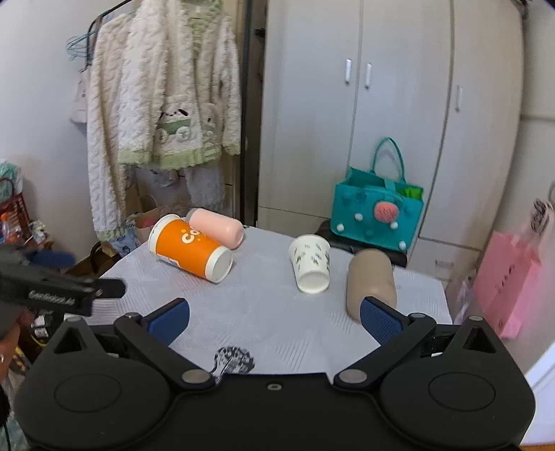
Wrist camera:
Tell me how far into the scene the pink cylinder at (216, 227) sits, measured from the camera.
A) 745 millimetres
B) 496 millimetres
B
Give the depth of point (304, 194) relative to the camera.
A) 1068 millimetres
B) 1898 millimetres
A
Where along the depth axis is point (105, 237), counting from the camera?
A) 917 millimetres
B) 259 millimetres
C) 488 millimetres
A
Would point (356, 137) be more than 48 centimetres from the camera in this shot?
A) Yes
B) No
A
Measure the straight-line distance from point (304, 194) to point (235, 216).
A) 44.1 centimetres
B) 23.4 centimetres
A
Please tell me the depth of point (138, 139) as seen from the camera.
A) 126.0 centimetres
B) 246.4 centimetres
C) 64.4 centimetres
C
